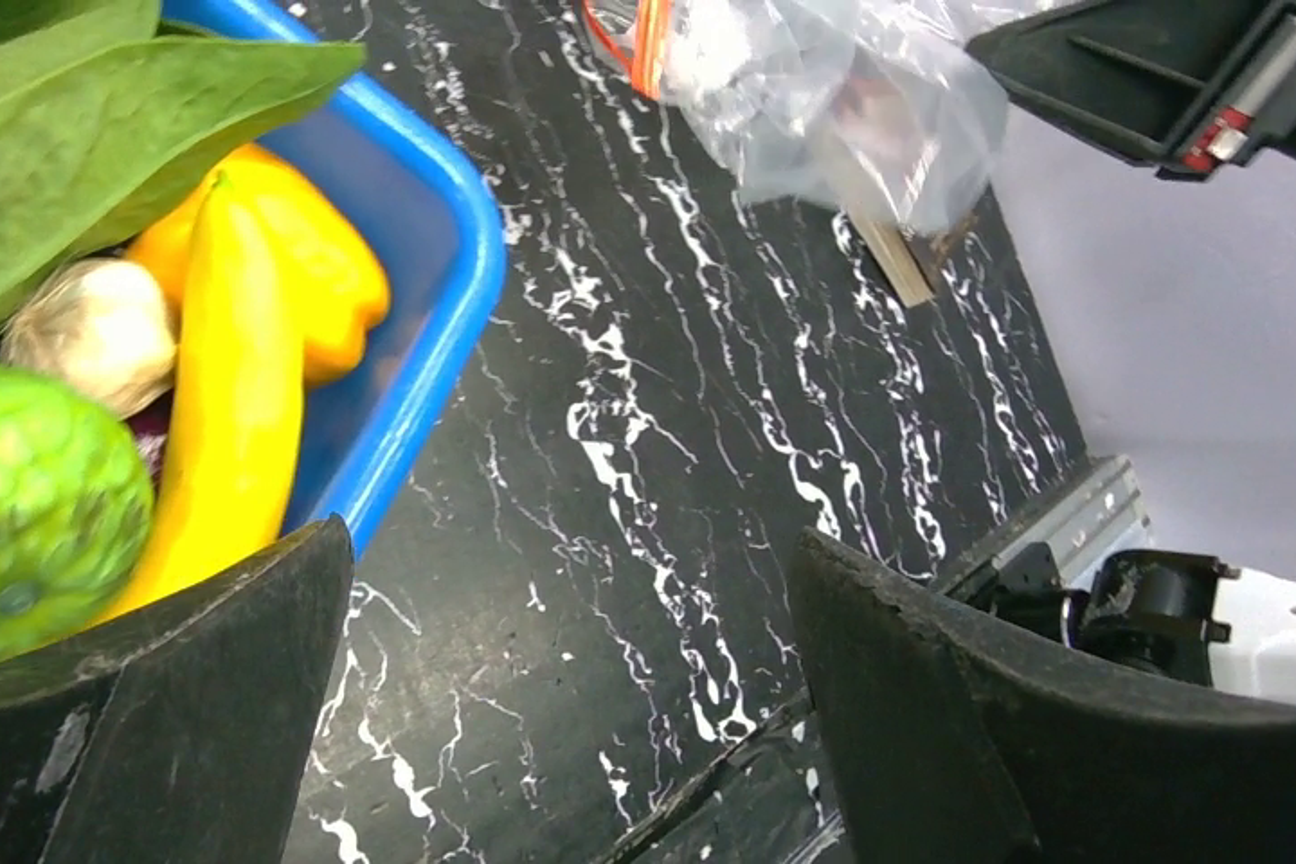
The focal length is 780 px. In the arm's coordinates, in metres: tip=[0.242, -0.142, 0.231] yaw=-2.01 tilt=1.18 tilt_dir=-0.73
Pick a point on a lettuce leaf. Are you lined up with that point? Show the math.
Lettuce leaf: at (24, 162)
Spot straight below the gripper: (280, 575)
Offset right in the picture ~ -0.098 m
Offset up in the picture ~ 0.086 m
Picture right, in the arm's axes = (cos(yaw), sin(yaw)) = (cos(-2.01), sin(-2.01)) = (-0.425, -0.905)
Picture up, in the arm's axes = (-sin(yaw), cos(yaw)) = (0.905, -0.425)
Move = offset right * picture right + offset up * picture up = -0.098 * (-0.425, -0.905) + 0.086 * (0.905, -0.425) = (0.119, 0.052) m
New position = tip + move = (0.242, -0.142) + (0.119, 0.052) = (0.361, -0.090) m
Distance to move = sqrt(0.119**2 + 0.052**2) = 0.130 m
Lined up (within 0.02 m)? 0.130 >= 0.02, so no
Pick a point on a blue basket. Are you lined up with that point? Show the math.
Blue basket: at (445, 270)
Spot straight below the gripper: (280, 575)
Offset right in the picture ~ 0.019 m
Offset up in the picture ~ 0.100 m
Picture right, in the arm's axes = (cos(yaw), sin(yaw)) = (cos(-2.01), sin(-2.01)) = (-0.425, -0.905)
Picture up, in the arm's axes = (-sin(yaw), cos(yaw)) = (0.905, -0.425)
Move = offset right * picture right + offset up * picture up = 0.019 * (-0.425, -0.905) + 0.100 * (0.905, -0.425) = (0.082, -0.060) m
New position = tip + move = (0.242, -0.142) + (0.082, -0.060) = (0.324, -0.202) m
Distance to move = sqrt(0.082**2 + (-0.060)**2) = 0.102 m
Lined up (within 0.02 m)? 0.102 >= 0.02, so no
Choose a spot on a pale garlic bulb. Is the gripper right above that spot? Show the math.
Pale garlic bulb: at (98, 332)
Spot straight below the gripper: (280, 575)
Offset right in the picture ~ -0.079 m
Offset up in the picture ~ 0.058 m
Picture right, in the arm's axes = (cos(yaw), sin(yaw)) = (cos(-2.01), sin(-2.01)) = (-0.425, -0.905)
Picture up, in the arm's axes = (-sin(yaw), cos(yaw)) = (0.905, -0.425)
Move = offset right * picture right + offset up * picture up = -0.079 * (-0.425, -0.905) + 0.058 * (0.905, -0.425) = (0.086, 0.047) m
New position = tip + move = (0.242, -0.142) + (0.086, 0.047) = (0.328, -0.095) m
Distance to move = sqrt(0.086**2 + 0.047**2) = 0.098 m
Lined up (within 0.02 m)? 0.098 >= 0.02, so no
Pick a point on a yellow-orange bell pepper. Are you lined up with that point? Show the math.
Yellow-orange bell pepper: at (319, 270)
Spot straight below the gripper: (280, 575)
Offset right in the picture ~ -0.018 m (measured in the arm's xy plane; from this camera angle, the point appears right of the landing spot)
Offset up in the picture ~ 0.098 m
Picture right, in the arm's axes = (cos(yaw), sin(yaw)) = (cos(-2.01), sin(-2.01)) = (-0.425, -0.905)
Picture up, in the arm's axes = (-sin(yaw), cos(yaw)) = (0.905, -0.425)
Move = offset right * picture right + offset up * picture up = -0.018 * (-0.425, -0.905) + 0.098 * (0.905, -0.425) = (0.096, -0.025) m
New position = tip + move = (0.242, -0.142) + (0.096, -0.025) = (0.338, -0.167) m
Distance to move = sqrt(0.096**2 + (-0.025)**2) = 0.099 m
Lined up (within 0.02 m)? 0.099 >= 0.02, so no
